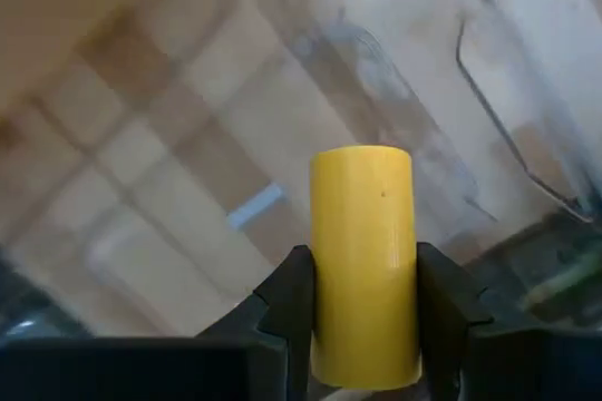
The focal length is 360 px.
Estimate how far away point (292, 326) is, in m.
0.07
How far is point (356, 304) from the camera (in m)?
0.08
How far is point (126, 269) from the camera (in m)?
0.24
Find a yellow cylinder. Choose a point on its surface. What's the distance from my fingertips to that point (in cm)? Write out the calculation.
Where the fingertips would meet: at (349, 264), depth ~ 10.9 cm
Yellow cylinder: at (366, 339), depth ~ 7.9 cm
Forward = object depth - fingertip depth = 7.9 - 10.9 = -3.0 cm
Right of the fingertips ~ 0.1 cm
Down from the fingertips ~ 1.1 cm
Distance = sqrt(forward**2 + right**2 + down**2) = sqrt((-3.0)**2 + 0.1**2 + 1.1**2) = 3.2 cm
